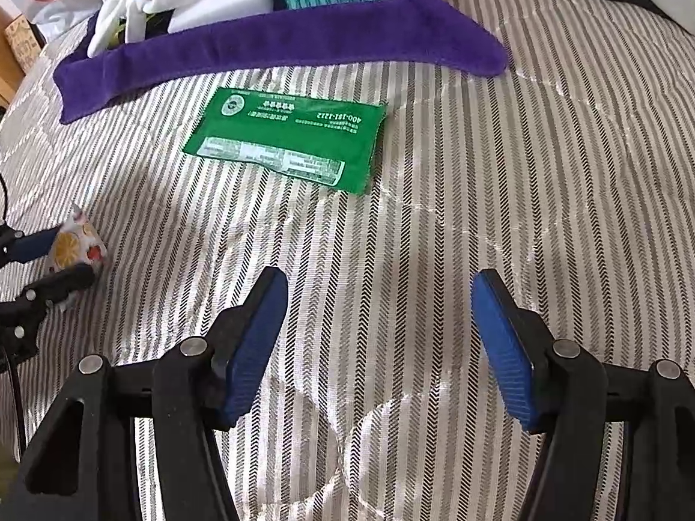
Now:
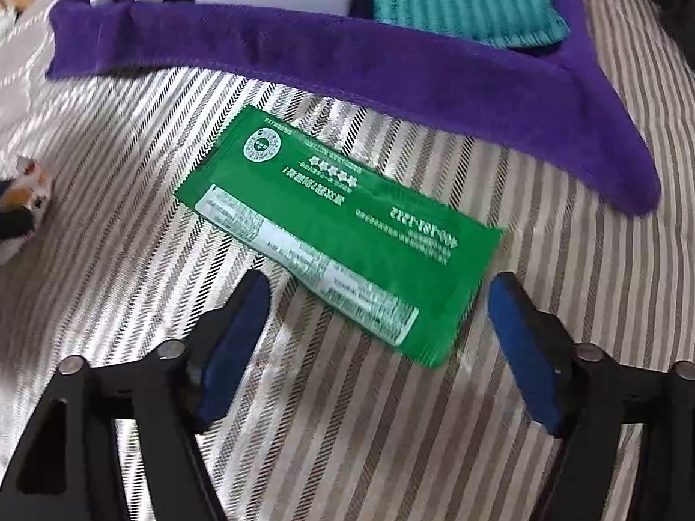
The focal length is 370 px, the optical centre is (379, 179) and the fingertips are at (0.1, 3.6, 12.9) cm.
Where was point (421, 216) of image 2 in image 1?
[336, 111]
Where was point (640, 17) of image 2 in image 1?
out of view
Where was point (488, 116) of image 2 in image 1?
[367, 45]
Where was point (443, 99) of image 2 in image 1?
[337, 44]
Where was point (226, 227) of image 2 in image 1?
[219, 156]
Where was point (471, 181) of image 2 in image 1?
[366, 84]
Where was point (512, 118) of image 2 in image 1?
[382, 41]
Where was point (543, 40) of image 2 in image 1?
out of view
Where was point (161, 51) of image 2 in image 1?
[151, 74]
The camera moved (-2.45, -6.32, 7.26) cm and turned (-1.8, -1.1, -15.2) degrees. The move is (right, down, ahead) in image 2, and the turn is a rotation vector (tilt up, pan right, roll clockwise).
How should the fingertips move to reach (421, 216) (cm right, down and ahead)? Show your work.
In image 1: (336, 111)
Lens distortion: small
Without the rotation = (336, 111) rotated by (1.8, 1.1, 15.2) degrees = (364, 91)
Disparity in y = 91 - 216 = -125 px
Pixels from centre = 91 - 179 = -88 px
Depth = (focal length * move down - pixels from centre * move ahead) / disparity = (370 * (-6.32) - (-88) * 7.26) / (-125) = (-2338.4 - (-638.88)) / (-125) = -1699.52 / (-125) = 13.6 cm
Right of the camera = (x - centre x) * depth / focal length = (421 - 379) * 13.6 / 370 = 1.5 cm
Down from the camera = (y - centre y) * depth / focal length = (216 - 179) * 13.6 / 370 = 1.4 cm
Offset = (right, down, depth) - fingertips = (1.5, 1.4, 13.6) - (0.1, 3.6, 12.9) = (1.4, -2.2, 0.7) cm
Between the fingers? no
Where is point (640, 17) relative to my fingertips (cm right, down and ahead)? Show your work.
In image 1: out of view, so can't triangulate
Estimated depth ≈ 20.3 cm
Right of the camera ≈ 19.2 cm
Down from the camera ≈ -11.9 cm
Offset = (right, down, depth) - fingertips = (19.2, -11.9, 20.3) - (0.1, 3.6, 12.9) = (19.1, -15.5, 7.4) cm
Between the fingers? no
